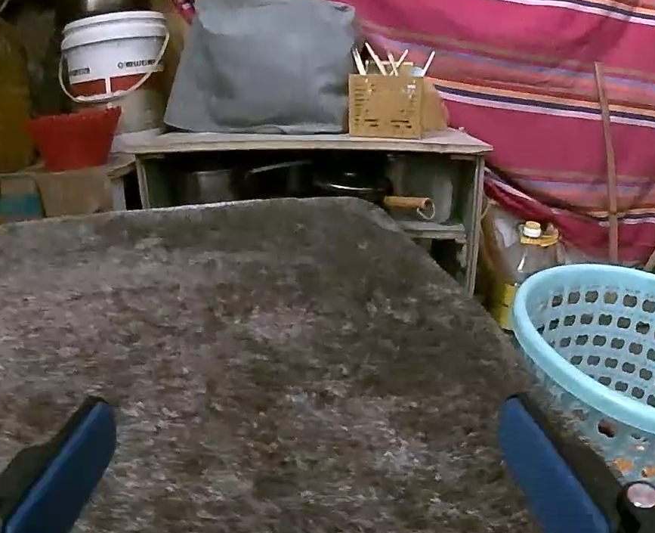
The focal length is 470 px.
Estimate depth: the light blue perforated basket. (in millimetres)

396 mm

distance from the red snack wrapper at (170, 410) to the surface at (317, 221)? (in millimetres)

no red snack wrapper in view

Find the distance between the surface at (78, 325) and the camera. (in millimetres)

334 mm

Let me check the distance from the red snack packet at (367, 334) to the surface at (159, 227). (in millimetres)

can't see any red snack packet

